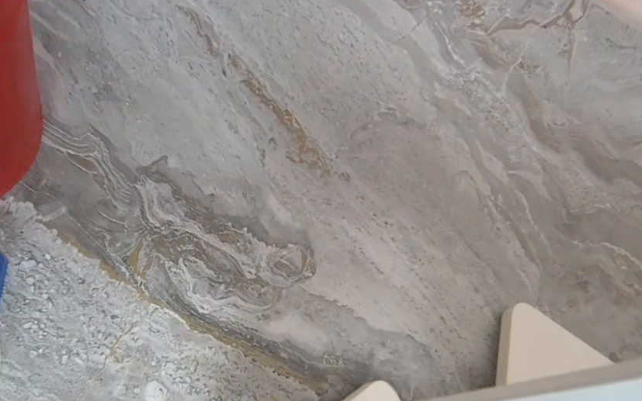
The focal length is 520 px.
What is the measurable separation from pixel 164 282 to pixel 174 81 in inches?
4.19

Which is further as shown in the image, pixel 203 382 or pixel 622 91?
pixel 622 91

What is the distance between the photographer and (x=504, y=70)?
1.315 feet

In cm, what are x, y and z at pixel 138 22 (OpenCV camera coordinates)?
(-10.2, -9.1, 29.1)

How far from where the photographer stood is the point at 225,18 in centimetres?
31.6

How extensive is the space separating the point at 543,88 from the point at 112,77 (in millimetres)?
301

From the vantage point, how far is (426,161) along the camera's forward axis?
0.346 metres

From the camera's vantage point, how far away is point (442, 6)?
39.3 cm

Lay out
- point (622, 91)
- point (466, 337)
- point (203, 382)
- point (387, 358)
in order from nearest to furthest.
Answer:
point (203, 382), point (387, 358), point (466, 337), point (622, 91)

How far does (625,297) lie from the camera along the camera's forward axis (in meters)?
0.383

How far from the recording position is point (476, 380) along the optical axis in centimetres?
31.2

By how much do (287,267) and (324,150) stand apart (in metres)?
0.073

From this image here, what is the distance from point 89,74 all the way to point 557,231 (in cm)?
30.9

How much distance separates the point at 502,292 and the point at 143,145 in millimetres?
232

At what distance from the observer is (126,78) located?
27.8 cm

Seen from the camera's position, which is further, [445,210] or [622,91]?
[622,91]

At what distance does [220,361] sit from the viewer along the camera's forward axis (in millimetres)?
251

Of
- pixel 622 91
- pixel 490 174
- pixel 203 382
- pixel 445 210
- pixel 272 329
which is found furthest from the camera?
pixel 622 91

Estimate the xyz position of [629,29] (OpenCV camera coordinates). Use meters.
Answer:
(0.242, -0.123, 0.474)

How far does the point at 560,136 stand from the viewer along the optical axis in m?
0.404

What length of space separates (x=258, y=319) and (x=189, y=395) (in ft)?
0.168

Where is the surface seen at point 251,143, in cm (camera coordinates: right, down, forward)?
(-4.1, -2.8, 29.7)
